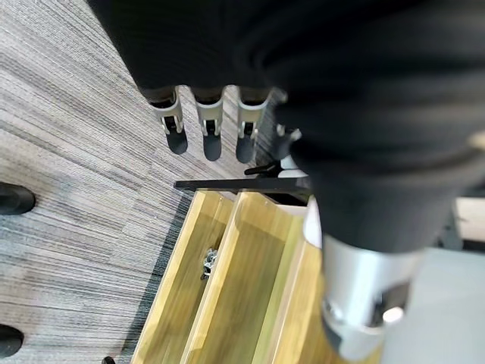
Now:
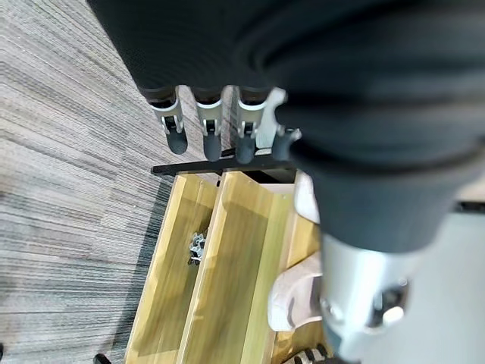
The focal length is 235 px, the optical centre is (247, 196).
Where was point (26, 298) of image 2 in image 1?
[49, 294]
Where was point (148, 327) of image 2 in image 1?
[155, 337]
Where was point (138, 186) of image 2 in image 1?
[160, 199]
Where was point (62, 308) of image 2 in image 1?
[79, 307]
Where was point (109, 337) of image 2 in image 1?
[119, 341]
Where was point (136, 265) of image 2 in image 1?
[151, 274]
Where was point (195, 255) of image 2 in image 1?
[209, 271]
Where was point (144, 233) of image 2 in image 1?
[162, 244]
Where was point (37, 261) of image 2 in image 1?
[62, 260]
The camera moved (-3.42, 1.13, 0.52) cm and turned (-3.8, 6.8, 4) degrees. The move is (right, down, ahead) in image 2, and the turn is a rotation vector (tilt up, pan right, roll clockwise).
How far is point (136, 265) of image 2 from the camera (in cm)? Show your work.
In image 1: (151, 274)
Lens distortion: small
Without the rotation = (151, 274) rotated by (3.8, -6.8, -4) degrees = (125, 269)
Disparity in x = 125 − 136 = -11 px
Pixels from centre = 125 − 247 = -122 px
Depth = (focal length × move right − pixels from centre × move ahead) / disparity = (235 × (-3.42) − (-122) × 0.52) / (-11) = (-803.7 − (-63.44)) / (-11) = -740.26 / (-11) = 67.3 cm
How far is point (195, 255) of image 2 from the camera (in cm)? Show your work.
In image 1: (209, 271)
Lens distortion: small
Without the rotation = (209, 271) rotated by (3.8, -6.8, -4) degrees = (186, 259)
Disparity in x = 186 − 195 = -9 px, too small to triangulate
Depth ≈ 66.3 cm
